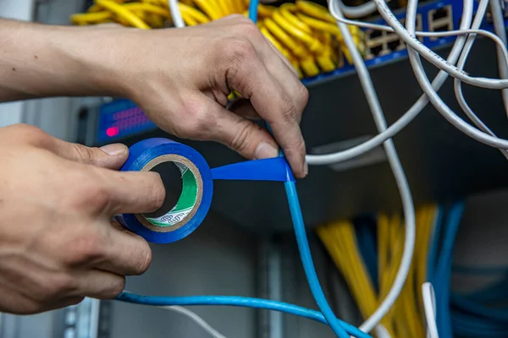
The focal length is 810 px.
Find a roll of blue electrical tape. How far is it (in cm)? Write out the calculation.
Position in the image: (188, 196)
Opposite edges: (171, 140), (171, 242)
Apparent span = 242 - 140 = 102 px
True span ≈ 6.4 cm
Depth = focal length * true span / apparent span = 810 * 6.4 / 102 = 50.8 cm
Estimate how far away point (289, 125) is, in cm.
56.2
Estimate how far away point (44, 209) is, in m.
0.45
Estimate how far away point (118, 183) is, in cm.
47.4
